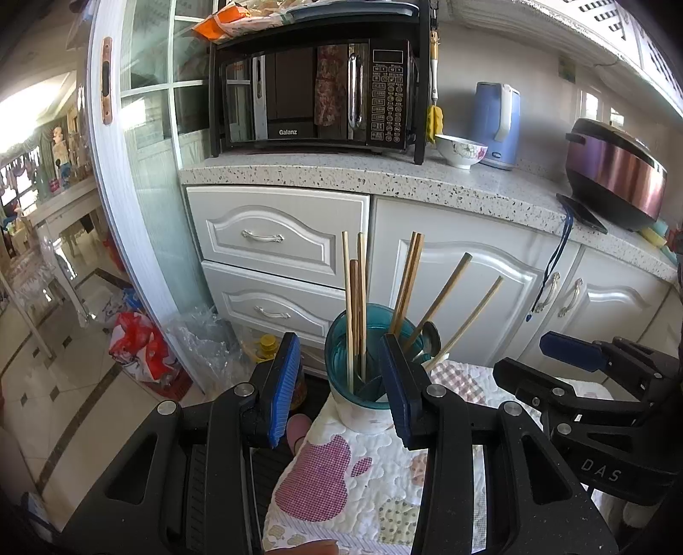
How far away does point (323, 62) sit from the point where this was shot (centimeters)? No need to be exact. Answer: Around 40 centimeters.
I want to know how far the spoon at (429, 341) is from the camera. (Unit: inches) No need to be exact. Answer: Around 11 inches.
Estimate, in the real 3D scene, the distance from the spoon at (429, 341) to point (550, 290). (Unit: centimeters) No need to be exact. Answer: Around 38 centimeters.
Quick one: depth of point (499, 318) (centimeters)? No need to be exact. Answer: Around 51 centimeters.
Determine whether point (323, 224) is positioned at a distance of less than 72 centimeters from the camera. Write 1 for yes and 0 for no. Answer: 1
